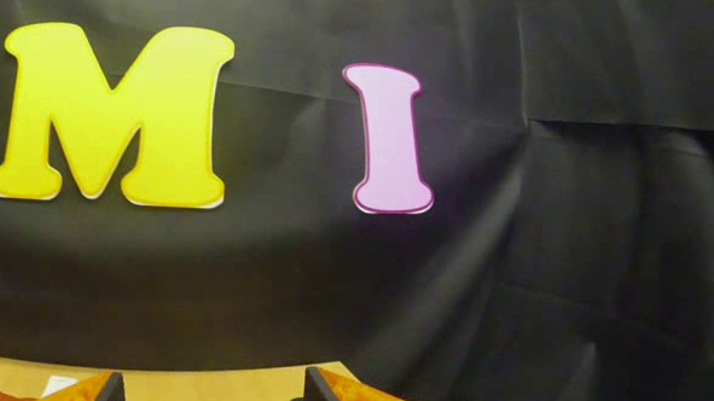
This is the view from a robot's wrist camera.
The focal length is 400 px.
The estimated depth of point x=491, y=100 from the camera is 0.84 m.
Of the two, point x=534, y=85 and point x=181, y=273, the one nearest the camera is point x=181, y=273.
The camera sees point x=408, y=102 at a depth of 0.72 m.
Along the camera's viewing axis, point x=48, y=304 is 0.44 m out.
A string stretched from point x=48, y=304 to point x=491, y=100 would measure 0.98 m.
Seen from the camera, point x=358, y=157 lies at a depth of 0.66 m.
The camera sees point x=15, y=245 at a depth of 0.38 m.
